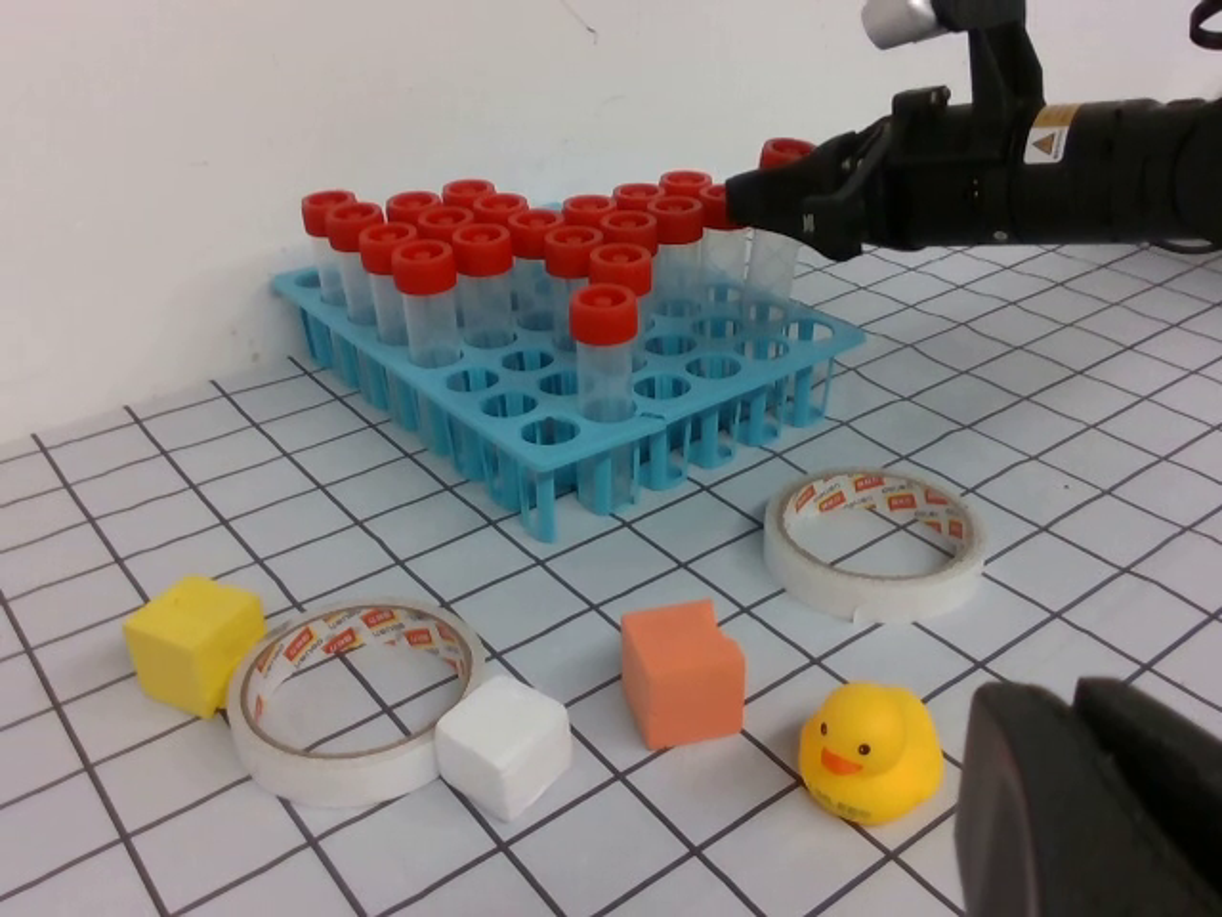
(1) Width of the yellow duck please. In inches, please. Just the number.
Solution: 1.8
